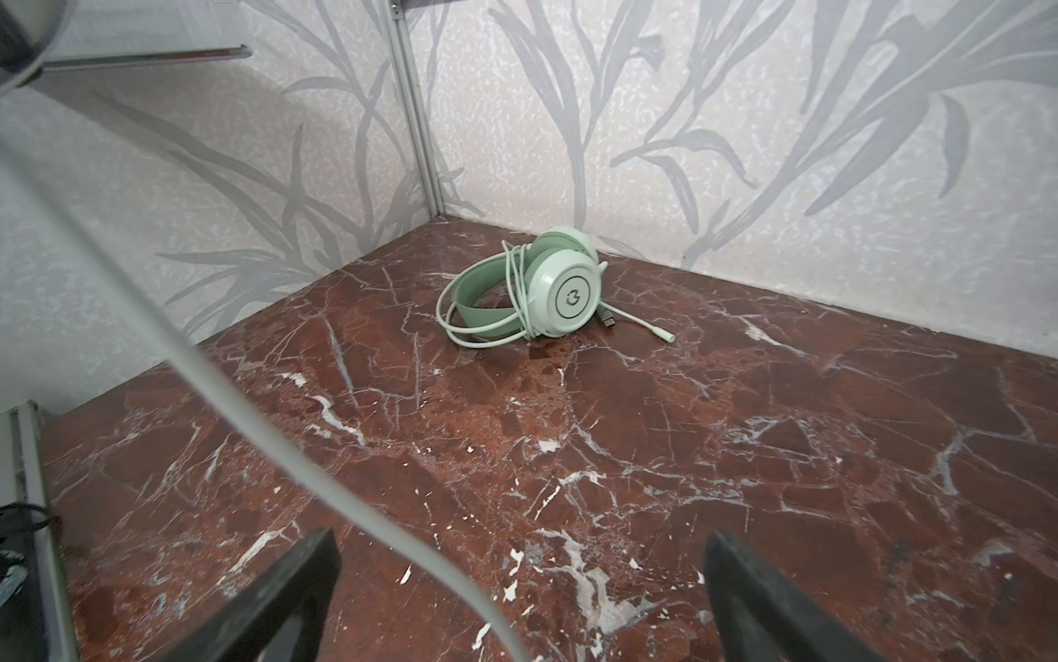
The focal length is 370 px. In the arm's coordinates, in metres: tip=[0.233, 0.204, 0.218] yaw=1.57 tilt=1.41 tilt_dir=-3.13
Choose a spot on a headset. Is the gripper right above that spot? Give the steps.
Headset: pixel (552, 270)
Spot straight below the gripper: below the image
Offset right in the image ≈ 0.037 m
Offset up in the image ≈ 0.344 m
Image right, in the arm's axes = (cos(yaw), sin(yaw)) = (cos(1.57), sin(1.57)) = (0.001, 1.000)
Image up, in the arm's axes = (-sin(yaw), cos(yaw)) = (-1.000, 0.001)
Move = offset right × image right + offset up × image up = 0.037 × (0.001, 1.000) + 0.344 × (-1.000, 0.001) = (-0.344, 0.037) m
New position = tip + move = (0.233, 0.204) + (-0.344, 0.037) = (-0.111, 0.241) m
Length of the move = √((-0.344)² + 0.037²) = 0.346 m
Lined up (within 0.02 m)? 0.346 ≥ 0.02, so no
